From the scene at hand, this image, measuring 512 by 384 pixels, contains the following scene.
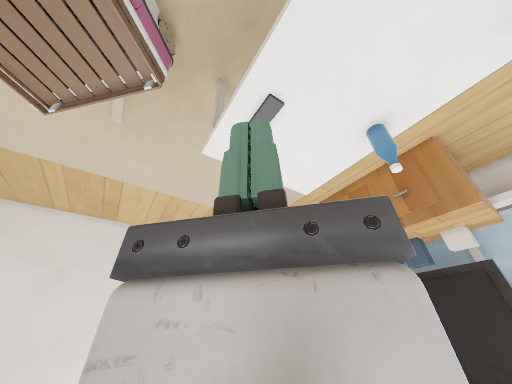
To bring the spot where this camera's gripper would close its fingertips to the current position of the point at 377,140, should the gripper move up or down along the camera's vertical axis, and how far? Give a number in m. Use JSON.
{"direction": "up", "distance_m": 0.133}

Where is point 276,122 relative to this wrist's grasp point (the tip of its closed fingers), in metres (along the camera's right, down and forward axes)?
(0.067, -0.197, 0.526)

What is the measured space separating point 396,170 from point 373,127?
17.0cm

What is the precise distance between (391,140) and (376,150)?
0.156 feet

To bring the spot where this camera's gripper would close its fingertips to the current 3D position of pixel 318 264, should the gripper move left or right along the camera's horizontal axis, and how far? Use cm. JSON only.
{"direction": "right", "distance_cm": 1.8}

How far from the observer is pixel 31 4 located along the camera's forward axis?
550mm

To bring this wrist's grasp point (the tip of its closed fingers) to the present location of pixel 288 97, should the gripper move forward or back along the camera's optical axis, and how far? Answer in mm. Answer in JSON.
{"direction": "forward", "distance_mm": 456}

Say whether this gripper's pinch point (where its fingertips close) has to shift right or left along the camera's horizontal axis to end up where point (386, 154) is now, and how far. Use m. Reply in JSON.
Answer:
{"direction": "right", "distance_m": 0.394}

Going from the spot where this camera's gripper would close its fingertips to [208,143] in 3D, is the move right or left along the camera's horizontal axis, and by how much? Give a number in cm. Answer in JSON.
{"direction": "left", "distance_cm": 17.1}

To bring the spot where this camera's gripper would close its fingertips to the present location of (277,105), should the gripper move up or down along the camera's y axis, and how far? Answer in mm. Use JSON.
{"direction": "up", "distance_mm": 225}

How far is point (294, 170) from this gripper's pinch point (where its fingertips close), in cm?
74.5

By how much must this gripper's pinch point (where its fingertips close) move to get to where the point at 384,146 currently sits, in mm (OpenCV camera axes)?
(391, -109, 483)

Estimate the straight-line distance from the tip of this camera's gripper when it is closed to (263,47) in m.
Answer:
0.475

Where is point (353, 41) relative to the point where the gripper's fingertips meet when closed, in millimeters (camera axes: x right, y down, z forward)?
(230, -325, 345)

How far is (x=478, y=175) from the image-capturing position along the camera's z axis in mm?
1583

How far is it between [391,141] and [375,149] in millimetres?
46

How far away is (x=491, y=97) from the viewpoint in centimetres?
109.5

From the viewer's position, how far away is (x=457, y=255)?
1.445 metres

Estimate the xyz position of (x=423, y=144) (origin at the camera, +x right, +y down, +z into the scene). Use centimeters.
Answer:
(111.5, -31.6, 133.6)

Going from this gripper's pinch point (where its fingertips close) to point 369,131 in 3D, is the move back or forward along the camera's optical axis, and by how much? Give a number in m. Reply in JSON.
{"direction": "forward", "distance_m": 0.543}
